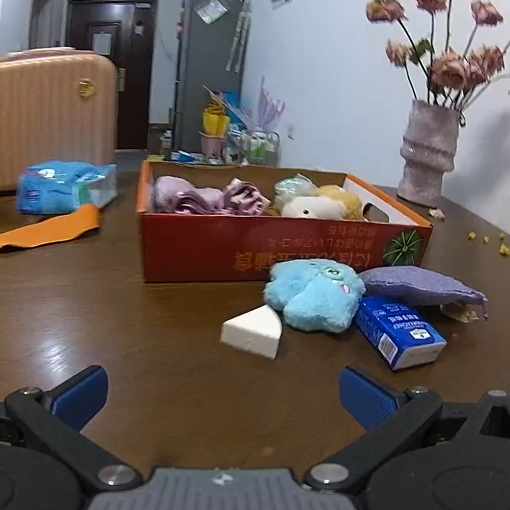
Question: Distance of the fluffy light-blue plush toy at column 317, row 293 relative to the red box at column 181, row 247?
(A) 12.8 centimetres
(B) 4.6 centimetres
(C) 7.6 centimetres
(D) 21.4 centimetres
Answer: (A) 12.8 centimetres

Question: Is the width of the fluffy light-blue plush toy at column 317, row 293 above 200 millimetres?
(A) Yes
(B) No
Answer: (B) No

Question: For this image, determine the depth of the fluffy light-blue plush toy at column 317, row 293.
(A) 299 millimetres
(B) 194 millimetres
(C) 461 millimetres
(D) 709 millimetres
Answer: (A) 299 millimetres

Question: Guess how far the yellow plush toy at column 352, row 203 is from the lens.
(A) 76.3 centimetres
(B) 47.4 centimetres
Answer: (B) 47.4 centimetres

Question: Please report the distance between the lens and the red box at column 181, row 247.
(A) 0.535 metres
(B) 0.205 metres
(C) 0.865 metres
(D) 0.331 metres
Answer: (D) 0.331 metres

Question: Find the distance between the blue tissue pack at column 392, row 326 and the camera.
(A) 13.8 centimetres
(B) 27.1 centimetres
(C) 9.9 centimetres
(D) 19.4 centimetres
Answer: (B) 27.1 centimetres

